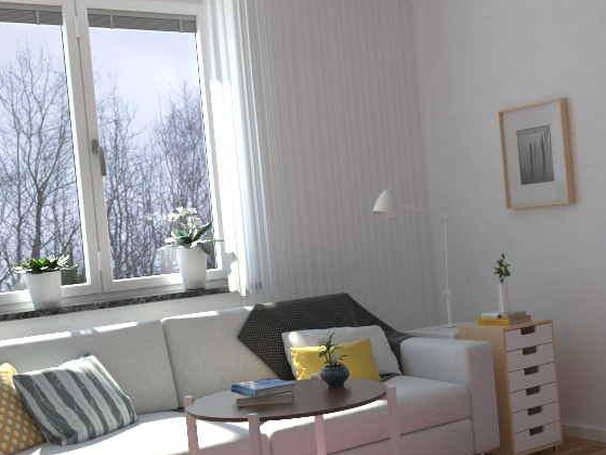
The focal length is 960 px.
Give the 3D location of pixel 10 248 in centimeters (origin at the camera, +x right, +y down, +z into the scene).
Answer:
(-136, 10, 455)

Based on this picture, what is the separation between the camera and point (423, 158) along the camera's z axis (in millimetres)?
5656

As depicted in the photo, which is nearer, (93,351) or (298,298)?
(93,351)

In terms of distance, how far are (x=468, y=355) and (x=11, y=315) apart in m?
2.01

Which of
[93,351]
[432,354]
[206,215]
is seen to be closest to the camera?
[93,351]

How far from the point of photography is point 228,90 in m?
4.88

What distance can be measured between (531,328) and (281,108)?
170 cm

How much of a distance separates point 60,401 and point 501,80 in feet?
9.30

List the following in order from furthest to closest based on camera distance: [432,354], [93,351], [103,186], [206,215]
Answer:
[206,215]
[103,186]
[432,354]
[93,351]

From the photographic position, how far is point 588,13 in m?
4.59

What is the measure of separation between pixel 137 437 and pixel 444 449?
4.39ft

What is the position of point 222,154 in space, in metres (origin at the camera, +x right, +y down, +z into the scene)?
(-0.40, -0.36, 4.84)

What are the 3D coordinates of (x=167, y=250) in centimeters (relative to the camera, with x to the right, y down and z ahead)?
(-70, 12, 499)

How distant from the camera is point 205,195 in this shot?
5127mm

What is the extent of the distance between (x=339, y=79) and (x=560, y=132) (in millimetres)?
1239

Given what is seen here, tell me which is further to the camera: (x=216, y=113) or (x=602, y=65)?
(x=216, y=113)

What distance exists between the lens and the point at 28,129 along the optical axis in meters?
4.63

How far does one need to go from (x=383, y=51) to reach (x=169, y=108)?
1276 mm

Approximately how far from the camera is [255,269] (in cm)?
490

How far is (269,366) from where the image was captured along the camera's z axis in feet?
14.7

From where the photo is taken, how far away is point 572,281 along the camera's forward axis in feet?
15.7

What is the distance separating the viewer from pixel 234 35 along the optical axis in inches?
193

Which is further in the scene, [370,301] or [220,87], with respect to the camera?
[370,301]
